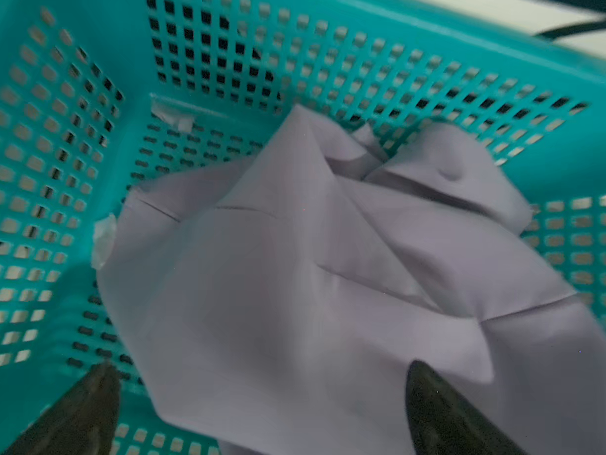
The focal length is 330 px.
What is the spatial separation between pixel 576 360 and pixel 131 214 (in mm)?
245

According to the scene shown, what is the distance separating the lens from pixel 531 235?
243 millimetres

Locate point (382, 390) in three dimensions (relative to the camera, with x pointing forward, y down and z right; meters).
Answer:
(0.136, 0.056, 0.028)

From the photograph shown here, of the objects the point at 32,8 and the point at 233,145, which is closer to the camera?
the point at 32,8

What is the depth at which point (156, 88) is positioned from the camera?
21.9 cm

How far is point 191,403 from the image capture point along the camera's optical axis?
12.2 cm

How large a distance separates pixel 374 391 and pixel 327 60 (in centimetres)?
16.0

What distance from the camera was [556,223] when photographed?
0.234 m

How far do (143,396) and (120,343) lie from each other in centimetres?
3.3

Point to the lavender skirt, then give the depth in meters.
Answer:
(335, 280), 0.147 meters

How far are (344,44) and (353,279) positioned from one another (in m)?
0.119

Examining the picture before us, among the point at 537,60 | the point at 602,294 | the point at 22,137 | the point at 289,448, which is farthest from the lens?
the point at 602,294

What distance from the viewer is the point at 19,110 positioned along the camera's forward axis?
0.455 ft

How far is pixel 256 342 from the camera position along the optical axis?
125 millimetres

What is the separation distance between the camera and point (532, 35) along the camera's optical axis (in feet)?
0.602

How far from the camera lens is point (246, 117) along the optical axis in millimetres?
237

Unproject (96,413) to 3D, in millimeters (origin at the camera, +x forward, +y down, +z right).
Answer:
(82, 44, -53)

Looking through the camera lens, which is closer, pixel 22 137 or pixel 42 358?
pixel 22 137
